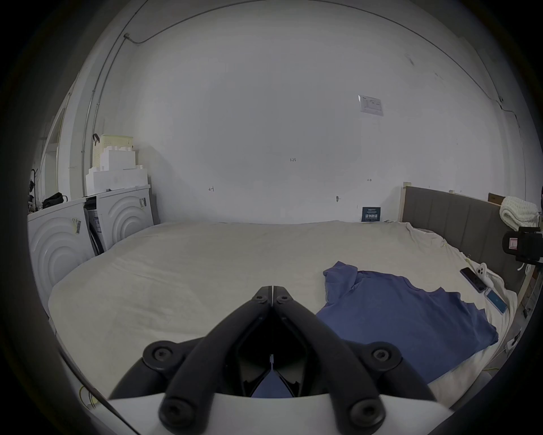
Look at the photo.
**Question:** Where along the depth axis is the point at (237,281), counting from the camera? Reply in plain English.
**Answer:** 0.482 m or so.

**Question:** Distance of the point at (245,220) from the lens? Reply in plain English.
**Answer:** About 1.244 m from the camera.

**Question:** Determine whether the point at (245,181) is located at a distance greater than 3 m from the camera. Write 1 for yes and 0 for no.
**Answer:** 0

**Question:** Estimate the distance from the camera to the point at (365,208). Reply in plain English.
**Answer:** 1.135 m, roughly.

